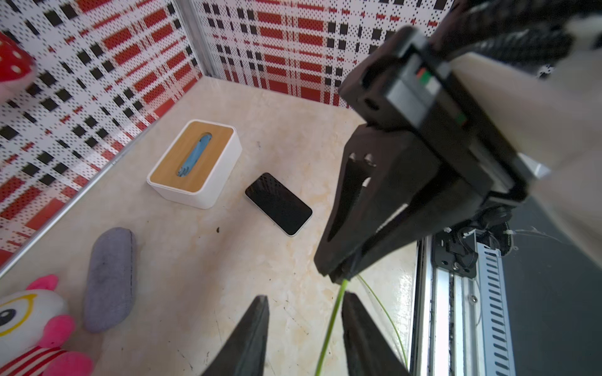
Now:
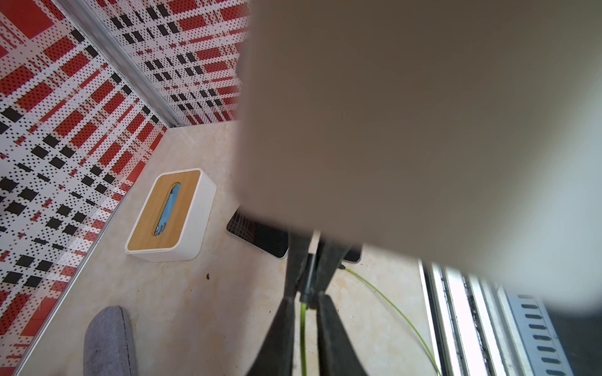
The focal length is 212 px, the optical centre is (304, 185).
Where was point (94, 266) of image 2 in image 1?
[108, 185]
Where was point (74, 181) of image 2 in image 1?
[107, 96]
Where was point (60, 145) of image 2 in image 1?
[104, 57]
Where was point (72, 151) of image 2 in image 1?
[113, 67]
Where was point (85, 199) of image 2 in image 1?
[111, 118]
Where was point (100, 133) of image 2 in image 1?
[142, 58]
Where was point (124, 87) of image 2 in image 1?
[175, 21]
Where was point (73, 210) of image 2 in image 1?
[98, 124]
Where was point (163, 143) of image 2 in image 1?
[196, 88]
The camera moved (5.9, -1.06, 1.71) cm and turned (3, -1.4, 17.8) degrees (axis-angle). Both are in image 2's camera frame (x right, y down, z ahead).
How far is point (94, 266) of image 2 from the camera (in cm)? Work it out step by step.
In image 1: (108, 185)
Lens distortion: small
With the camera's turn undone = (108, 185) rotated by (-3, 1.4, -17.8) degrees = (127, 254)
Parallax in x = 127 - 94 = 33 px
Pixels from centre = 127 - 304 = -177 px
Depth = (focal length · move right - pixels from centre · move ahead) / parallax = (212 · 5.9 - (-177) · 1.71) / 33 = (1250.8 - (-302.67)) / 33 = 1553.47 / 33 = 47.1 cm
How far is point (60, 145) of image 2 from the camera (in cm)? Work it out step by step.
In image 1: (104, 57)
Lens distortion: small, but non-square pixels can throw off triangulation
Depth ≈ 48.8 cm
